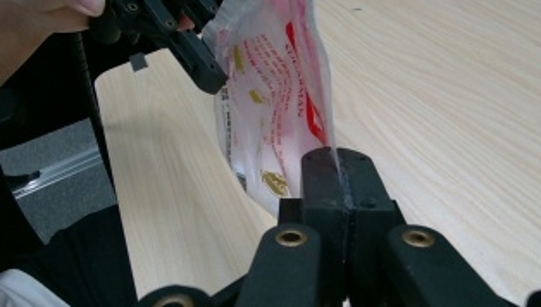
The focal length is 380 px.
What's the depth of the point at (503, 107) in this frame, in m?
roughly 0.350 metres
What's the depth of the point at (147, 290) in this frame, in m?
roughly 0.304 metres
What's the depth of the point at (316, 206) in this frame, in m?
roughly 0.081 metres
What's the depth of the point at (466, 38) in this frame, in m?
roughly 0.436 metres
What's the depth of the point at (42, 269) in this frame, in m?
roughly 0.411 metres
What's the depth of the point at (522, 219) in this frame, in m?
roughly 0.272 metres
